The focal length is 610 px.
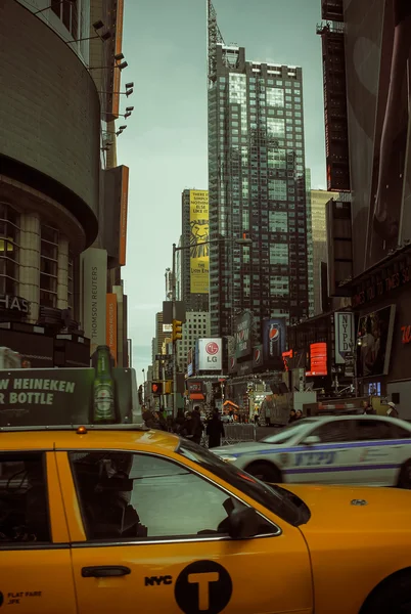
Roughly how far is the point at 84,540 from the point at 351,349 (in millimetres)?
54299

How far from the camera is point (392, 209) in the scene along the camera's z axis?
4691cm

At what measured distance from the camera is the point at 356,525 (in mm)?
3537

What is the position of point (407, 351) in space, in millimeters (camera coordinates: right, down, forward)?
(14481, 3189, 44062)

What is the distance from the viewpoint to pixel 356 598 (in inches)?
132

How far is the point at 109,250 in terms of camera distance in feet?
172

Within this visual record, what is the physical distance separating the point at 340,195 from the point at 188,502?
237ft

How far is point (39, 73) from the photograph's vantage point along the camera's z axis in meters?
30.0

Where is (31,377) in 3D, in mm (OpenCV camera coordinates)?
(-1287, 517, 4535)

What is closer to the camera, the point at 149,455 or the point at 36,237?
the point at 149,455

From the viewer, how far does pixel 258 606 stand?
328 cm

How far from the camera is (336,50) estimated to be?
2309 inches

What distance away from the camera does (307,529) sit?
3490 mm

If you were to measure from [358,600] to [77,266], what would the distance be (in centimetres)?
3874

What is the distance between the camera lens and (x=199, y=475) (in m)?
3.55

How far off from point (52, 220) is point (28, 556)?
3165 cm

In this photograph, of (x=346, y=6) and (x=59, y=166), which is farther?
(x=346, y=6)

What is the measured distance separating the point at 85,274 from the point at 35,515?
39.1 m

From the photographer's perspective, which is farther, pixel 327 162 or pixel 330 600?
pixel 327 162

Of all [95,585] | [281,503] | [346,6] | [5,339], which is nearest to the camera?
[95,585]

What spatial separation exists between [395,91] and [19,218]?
30.0 meters

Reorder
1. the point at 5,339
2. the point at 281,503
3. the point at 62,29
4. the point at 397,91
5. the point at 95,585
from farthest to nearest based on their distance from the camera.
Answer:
the point at 397,91
the point at 62,29
the point at 5,339
the point at 281,503
the point at 95,585

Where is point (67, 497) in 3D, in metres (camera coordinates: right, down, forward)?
(-0.75, 1.04, 3.35)
